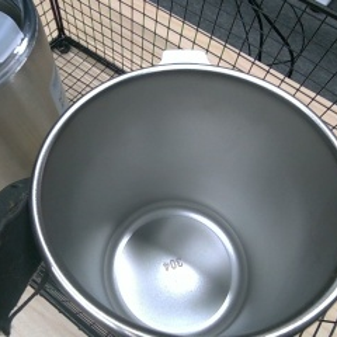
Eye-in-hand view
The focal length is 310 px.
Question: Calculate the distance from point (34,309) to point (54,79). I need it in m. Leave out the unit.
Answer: 0.185

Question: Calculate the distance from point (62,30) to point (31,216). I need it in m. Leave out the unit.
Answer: 0.330

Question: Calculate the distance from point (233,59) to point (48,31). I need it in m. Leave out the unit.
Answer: 0.225

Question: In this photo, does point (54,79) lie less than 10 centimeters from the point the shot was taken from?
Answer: No.

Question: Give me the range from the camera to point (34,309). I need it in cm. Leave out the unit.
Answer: 23.8

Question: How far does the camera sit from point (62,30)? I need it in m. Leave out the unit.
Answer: 0.342

